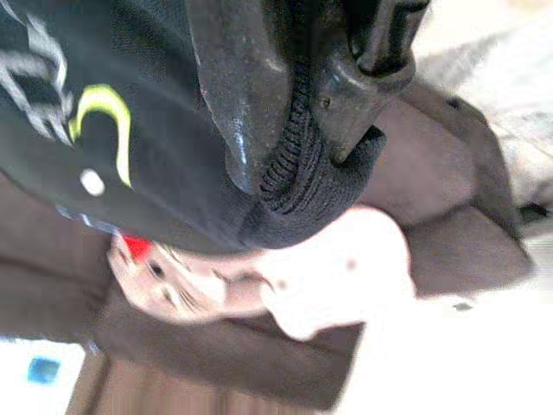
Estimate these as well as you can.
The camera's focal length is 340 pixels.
1. In this picture, how far from the camera is point (120,399)?
1027 millimetres
2. Taking point (302,78) as the closer one, how much farther is point (531,156)?
949 millimetres
3. Point (71,284) and point (252,403): which one is nearer to the camera?
point (71,284)
